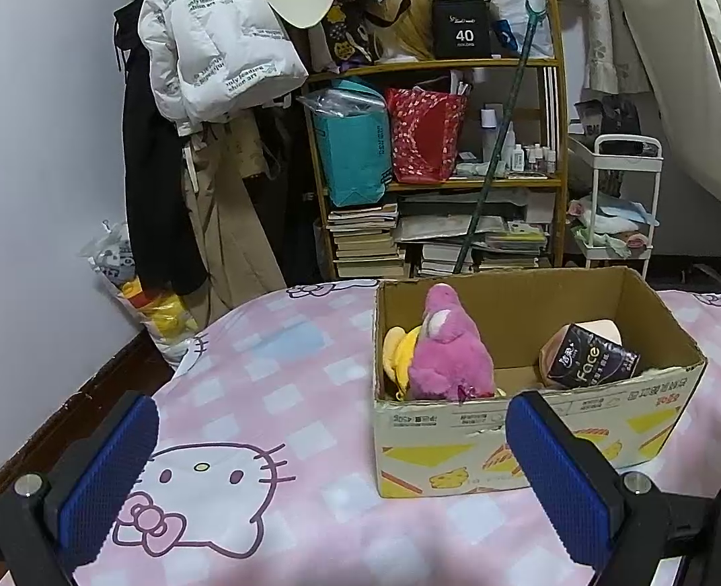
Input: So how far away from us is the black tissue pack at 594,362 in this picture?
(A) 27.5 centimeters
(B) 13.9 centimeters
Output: A
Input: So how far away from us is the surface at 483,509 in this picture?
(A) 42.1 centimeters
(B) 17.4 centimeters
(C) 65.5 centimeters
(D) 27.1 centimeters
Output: D
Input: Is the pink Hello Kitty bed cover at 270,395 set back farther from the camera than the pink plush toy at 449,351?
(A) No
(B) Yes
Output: B
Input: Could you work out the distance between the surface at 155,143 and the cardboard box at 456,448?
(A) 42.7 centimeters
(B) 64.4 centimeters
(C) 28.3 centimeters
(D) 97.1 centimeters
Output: D
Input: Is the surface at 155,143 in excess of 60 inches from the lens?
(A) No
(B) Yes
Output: A
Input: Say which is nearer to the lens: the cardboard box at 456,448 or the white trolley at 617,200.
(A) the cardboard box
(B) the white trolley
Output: A
